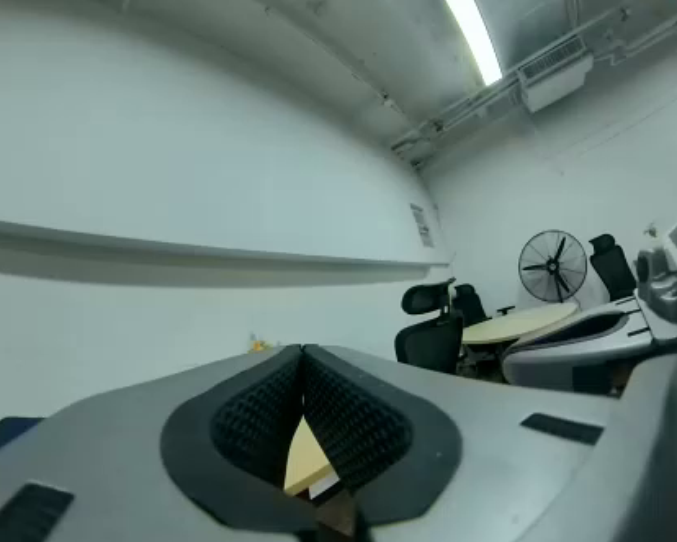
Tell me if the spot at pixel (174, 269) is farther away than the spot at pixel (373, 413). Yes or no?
yes
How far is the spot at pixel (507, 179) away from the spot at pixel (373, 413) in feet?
13.2
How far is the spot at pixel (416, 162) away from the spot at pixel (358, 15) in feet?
8.5
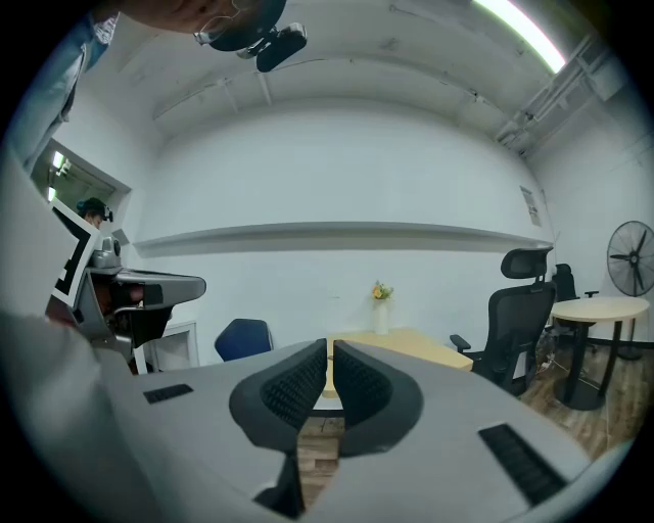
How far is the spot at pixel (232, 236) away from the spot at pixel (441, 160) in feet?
6.8
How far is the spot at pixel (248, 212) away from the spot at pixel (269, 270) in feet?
1.5
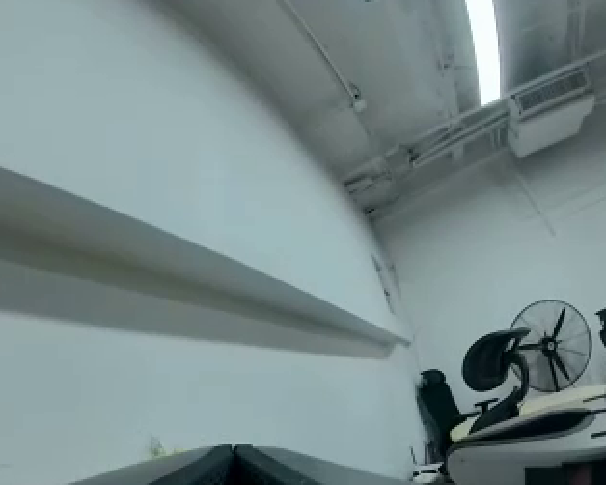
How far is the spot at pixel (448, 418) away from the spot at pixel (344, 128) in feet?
9.8
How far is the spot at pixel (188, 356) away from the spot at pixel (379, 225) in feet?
11.7
